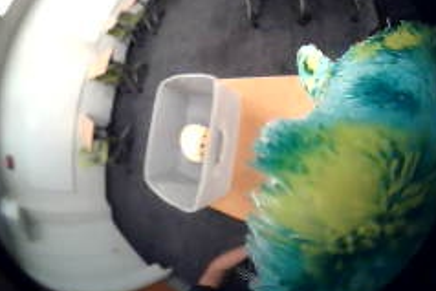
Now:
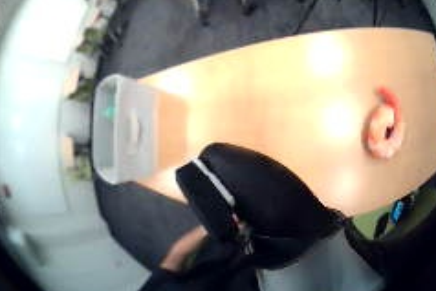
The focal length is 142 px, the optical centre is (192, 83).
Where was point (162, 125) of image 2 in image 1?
[243, 141]
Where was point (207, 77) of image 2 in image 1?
[308, 98]
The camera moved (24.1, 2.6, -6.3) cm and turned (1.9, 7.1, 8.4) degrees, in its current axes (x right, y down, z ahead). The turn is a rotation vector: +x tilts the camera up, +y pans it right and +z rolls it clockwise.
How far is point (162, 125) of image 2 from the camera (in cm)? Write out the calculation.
In image 1: (243, 141)
Lens distortion: too large to triangulate
Estimated depth ≈ 48.6 cm
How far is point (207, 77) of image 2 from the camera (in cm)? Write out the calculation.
In image 1: (308, 98)
Lens distortion: too large to triangulate
Estimated depth ≈ 43.0 cm
